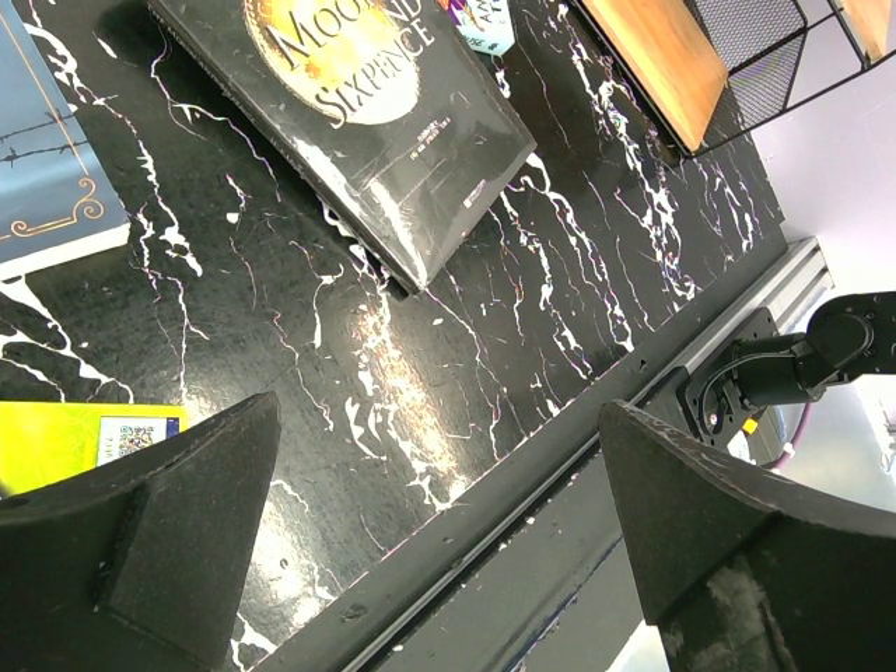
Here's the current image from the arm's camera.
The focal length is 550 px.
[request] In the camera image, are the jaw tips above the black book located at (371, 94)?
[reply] no
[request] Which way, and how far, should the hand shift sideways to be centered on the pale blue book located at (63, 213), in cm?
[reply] 15.3 cm left
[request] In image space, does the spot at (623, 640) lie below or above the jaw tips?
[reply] below
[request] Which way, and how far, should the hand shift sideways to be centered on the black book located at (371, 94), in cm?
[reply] 4.3 cm left
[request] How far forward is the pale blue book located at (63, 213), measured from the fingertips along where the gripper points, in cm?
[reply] 9.5 cm
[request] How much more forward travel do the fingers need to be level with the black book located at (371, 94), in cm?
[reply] 22.0 cm
